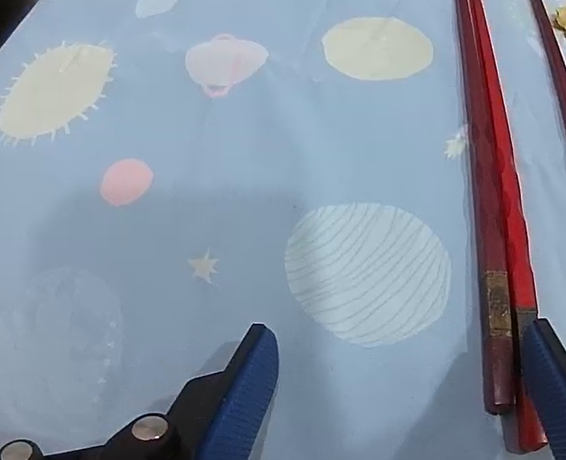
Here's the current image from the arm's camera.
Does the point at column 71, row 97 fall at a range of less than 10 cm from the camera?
No
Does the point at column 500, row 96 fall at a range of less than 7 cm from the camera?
No
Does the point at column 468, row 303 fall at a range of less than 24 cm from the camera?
Yes
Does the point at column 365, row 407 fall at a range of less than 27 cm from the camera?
Yes
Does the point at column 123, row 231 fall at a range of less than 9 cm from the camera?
No
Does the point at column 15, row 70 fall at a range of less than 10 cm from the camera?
No
